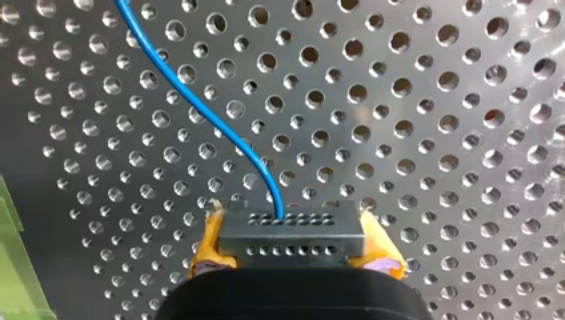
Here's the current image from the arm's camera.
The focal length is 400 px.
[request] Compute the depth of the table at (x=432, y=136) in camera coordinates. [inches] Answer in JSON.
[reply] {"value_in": 7.6}
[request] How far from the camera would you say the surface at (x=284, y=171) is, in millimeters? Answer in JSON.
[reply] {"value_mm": 213}
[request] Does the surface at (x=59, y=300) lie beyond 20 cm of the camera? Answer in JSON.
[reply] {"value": true}
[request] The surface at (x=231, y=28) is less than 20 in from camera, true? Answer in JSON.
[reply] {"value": true}
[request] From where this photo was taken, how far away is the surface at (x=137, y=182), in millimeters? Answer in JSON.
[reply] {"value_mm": 225}
